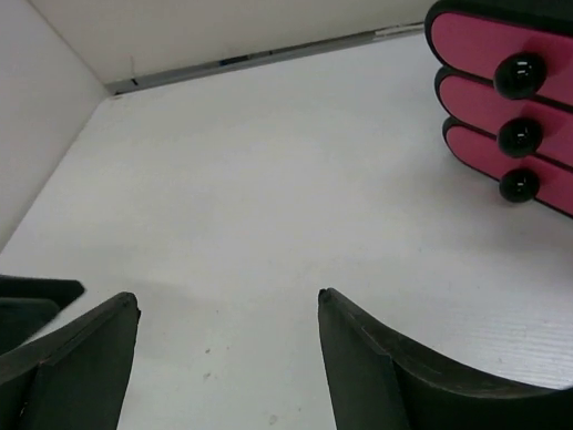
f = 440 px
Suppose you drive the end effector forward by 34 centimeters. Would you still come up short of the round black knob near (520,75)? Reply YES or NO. NO
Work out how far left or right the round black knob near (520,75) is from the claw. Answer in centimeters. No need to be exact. Best guess: 18 centimeters to the right.
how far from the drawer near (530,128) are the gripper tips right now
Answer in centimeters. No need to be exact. Distance is 29 centimeters.
